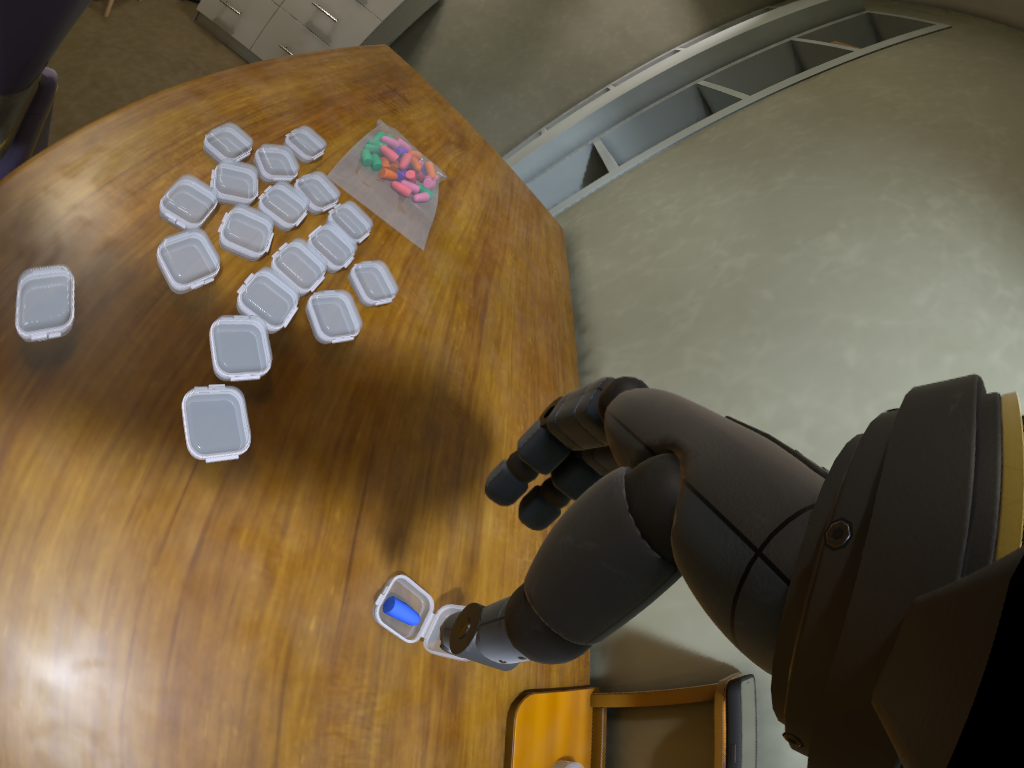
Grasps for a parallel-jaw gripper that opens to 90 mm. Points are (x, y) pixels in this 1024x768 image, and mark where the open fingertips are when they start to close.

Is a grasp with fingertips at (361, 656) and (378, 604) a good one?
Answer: No

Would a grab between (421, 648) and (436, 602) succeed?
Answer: No

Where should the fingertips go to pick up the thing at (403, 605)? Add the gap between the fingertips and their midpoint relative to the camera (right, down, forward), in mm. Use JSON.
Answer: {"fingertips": [[391, 637], [406, 587]], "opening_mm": 34, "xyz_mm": [-67, 134, 198]}

